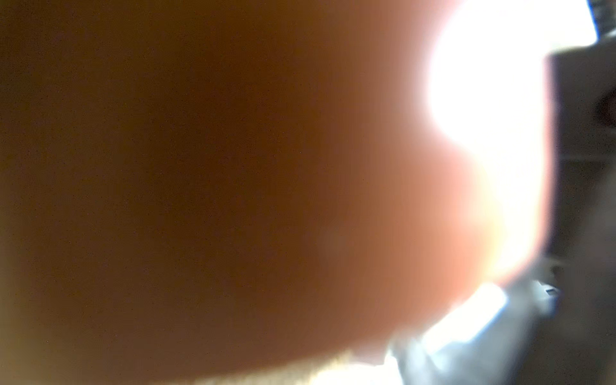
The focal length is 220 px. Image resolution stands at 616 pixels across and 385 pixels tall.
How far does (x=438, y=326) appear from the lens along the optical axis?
0.080m

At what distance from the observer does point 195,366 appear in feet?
0.207

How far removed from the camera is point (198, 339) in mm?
61

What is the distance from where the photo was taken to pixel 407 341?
0.081 m

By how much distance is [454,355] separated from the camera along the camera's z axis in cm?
8.1

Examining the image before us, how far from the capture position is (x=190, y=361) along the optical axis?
0.205 feet

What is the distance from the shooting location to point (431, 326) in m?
0.078

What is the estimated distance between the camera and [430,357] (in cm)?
6.9
